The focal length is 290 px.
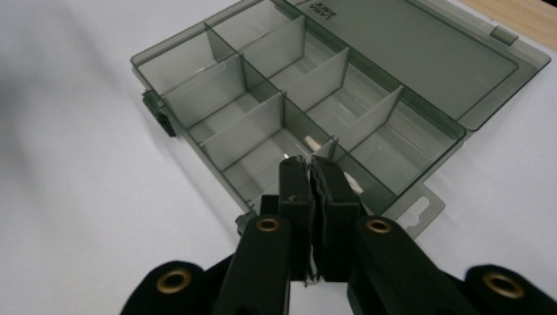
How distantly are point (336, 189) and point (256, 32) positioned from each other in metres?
0.217

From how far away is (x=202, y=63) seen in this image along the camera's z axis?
0.247 metres

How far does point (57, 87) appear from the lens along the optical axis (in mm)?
258

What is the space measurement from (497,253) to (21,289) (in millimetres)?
297

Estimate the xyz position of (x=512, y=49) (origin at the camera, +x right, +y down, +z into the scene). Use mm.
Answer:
(200, -92, 242)

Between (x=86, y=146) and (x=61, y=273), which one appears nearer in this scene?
(x=61, y=273)

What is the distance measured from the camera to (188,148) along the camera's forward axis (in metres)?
0.219

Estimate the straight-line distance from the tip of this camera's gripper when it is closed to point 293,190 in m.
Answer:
0.037

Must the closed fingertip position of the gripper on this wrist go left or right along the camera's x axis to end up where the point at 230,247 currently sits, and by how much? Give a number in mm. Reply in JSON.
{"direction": "left", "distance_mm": 39}

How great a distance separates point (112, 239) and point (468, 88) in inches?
11.32

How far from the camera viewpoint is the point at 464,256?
6.83 inches

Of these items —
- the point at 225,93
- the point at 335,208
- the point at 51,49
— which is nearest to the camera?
the point at 335,208

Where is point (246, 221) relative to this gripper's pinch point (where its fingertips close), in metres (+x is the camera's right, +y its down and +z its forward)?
(-0.025, 0.027, 0.037)

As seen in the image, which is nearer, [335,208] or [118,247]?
[335,208]

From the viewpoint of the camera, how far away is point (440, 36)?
25.4 cm

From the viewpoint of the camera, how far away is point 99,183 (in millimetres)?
210

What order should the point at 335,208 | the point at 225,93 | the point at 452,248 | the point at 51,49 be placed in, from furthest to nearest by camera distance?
the point at 51,49
the point at 225,93
the point at 452,248
the point at 335,208

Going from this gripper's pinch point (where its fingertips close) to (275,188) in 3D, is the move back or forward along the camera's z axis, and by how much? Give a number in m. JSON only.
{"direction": "forward", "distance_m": 0.084}

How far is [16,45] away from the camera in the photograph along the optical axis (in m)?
0.288

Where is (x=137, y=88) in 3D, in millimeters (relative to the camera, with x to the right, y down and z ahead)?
(-124, -61, 251)

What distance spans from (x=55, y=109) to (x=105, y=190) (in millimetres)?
102

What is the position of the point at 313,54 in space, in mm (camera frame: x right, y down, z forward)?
(31, -91, 253)

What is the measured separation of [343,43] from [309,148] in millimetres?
80

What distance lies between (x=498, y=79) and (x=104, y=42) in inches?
14.08

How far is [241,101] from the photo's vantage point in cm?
23.6

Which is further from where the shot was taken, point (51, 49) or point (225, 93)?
point (51, 49)

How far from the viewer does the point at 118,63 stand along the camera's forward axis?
0.876 feet
